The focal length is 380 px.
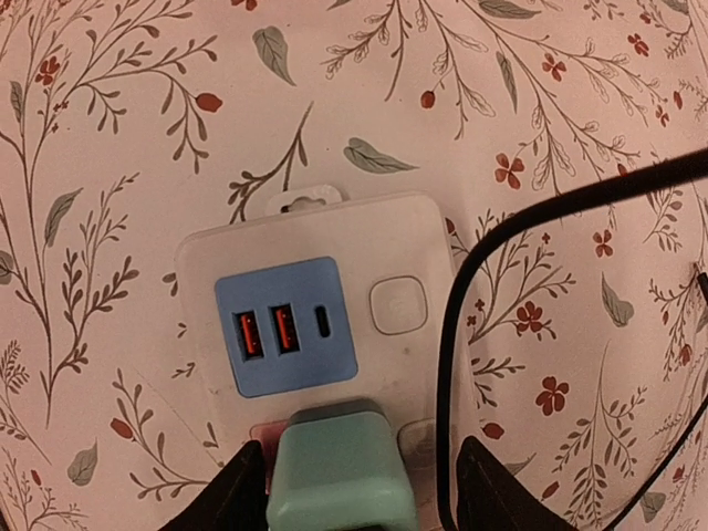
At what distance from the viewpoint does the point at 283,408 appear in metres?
0.097

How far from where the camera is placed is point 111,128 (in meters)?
0.125

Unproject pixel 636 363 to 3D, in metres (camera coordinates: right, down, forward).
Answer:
(0.132, 0.047, 0.139)

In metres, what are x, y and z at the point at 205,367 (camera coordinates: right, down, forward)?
(-0.042, 0.029, 0.096)

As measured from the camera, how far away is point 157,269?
0.125m

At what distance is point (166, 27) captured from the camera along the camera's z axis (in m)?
0.128

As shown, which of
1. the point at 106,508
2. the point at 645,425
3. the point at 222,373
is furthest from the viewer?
the point at 645,425

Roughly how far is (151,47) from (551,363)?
0.214 metres

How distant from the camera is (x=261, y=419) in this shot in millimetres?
96

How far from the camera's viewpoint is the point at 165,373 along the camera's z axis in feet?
0.404

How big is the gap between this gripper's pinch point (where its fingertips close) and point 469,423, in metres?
0.035

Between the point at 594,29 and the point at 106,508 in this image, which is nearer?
the point at 106,508

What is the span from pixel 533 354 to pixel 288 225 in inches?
4.14

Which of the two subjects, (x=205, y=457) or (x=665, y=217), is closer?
(x=205, y=457)

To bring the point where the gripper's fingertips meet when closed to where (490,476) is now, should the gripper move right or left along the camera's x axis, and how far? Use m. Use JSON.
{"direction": "right", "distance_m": 0.029}

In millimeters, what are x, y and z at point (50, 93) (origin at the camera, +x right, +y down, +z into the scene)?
(-141, -79, 122)

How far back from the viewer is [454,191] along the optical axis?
134 mm

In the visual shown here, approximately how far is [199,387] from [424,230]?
95 millimetres

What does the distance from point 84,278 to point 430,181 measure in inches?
5.46

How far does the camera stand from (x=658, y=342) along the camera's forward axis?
140 mm

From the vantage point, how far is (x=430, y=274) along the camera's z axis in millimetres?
102

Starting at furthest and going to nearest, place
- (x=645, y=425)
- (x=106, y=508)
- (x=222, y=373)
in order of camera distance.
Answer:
(x=645, y=425), (x=106, y=508), (x=222, y=373)

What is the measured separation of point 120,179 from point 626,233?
21.6 centimetres

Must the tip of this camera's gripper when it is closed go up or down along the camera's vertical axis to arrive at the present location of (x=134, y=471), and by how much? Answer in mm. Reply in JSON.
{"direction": "down", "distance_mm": 33}

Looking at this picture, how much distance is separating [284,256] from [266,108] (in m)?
0.065

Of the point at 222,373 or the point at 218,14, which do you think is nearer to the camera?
the point at 222,373

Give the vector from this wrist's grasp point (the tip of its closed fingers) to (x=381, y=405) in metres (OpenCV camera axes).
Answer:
(0.006, -0.014, 0.006)
